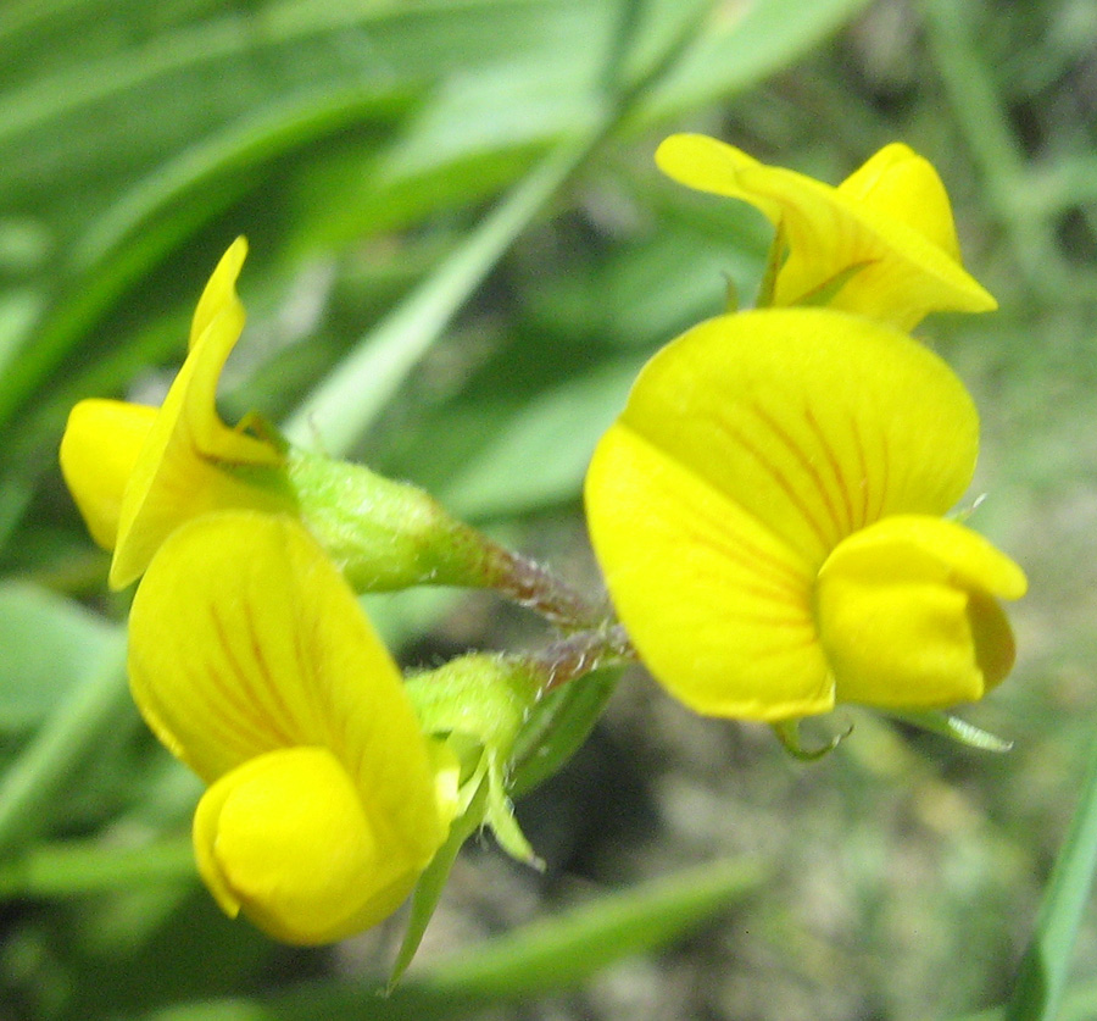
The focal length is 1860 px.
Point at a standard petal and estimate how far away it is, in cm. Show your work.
Location: (808, 422)
Edges: (633, 389), (976, 451)
Apparent span = √((976 - 633)² + (451 - 389)²) = 349 px
Physical span ≈ 1.0 cm
Distance from the camera = focal length × physical span / apparent span = 1860 × 1.0 / 349 = 5.3 cm
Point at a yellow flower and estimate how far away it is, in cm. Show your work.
Location: (798, 521)
Edges: (656, 356), (956, 700)
Apparent span = √((956 - 656)² + (700 - 356)²) = 456 px
Physical span ≈ 1.3 cm
Distance from the camera = focal length × physical span / apparent span = 1860 × 1.3 / 456 = 5.3 cm
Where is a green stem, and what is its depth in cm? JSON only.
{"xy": [583, 655], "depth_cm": 6.2}
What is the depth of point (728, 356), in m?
0.053
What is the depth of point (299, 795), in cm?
5.4
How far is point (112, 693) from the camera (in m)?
0.080
